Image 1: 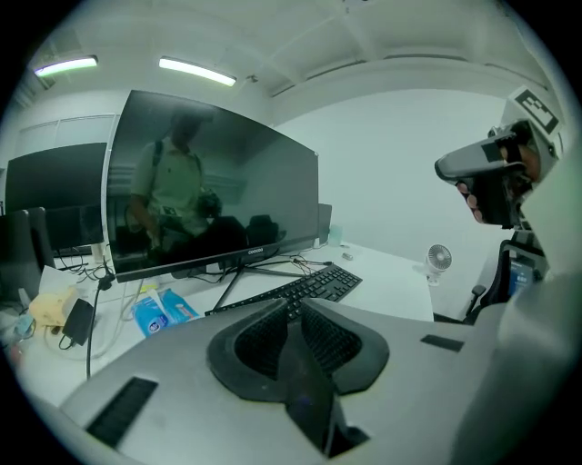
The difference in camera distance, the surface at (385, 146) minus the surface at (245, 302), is 35.8in.
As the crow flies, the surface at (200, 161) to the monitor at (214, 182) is 2.0in.
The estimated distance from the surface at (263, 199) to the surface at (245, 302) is 9.9in.
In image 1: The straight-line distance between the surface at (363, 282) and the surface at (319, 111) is 94.9in.
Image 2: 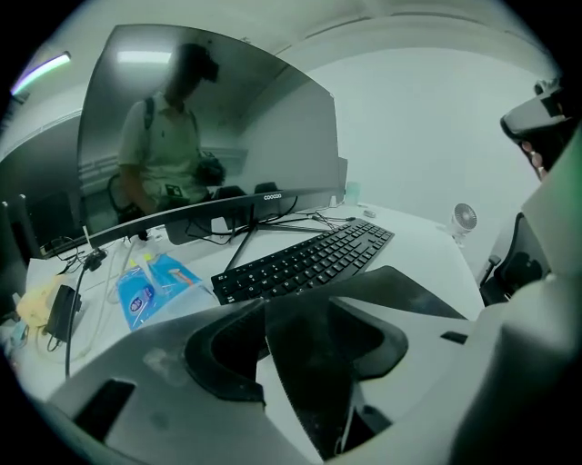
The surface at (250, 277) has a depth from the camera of 7.1in.
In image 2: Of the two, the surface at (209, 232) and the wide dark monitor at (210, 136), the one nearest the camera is the wide dark monitor at (210, 136).
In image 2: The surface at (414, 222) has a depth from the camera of 20.6in.
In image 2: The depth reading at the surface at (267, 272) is 7.5in.
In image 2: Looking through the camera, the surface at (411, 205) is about 25.2in away.
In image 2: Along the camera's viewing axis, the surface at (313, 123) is 12.3in out.
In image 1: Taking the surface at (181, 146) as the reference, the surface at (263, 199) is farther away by 6.3in.
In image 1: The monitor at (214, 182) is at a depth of 10.0in.
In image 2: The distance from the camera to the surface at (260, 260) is 8.4in.
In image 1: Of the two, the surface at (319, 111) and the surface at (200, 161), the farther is the surface at (319, 111).
